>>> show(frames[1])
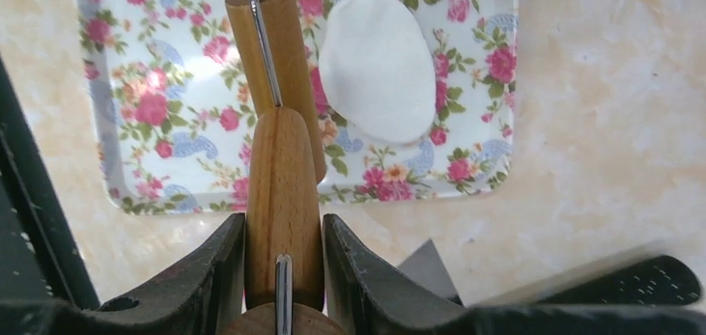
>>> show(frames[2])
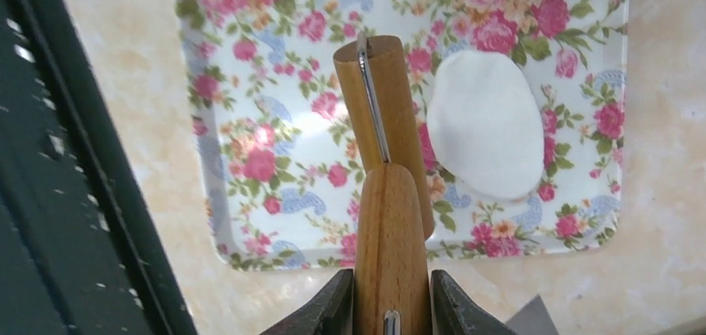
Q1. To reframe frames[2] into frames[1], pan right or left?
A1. Right

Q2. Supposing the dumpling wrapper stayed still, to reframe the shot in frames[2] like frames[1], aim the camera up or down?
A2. Down

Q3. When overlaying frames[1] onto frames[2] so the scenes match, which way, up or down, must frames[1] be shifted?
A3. Down

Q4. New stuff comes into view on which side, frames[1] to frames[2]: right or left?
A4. Left

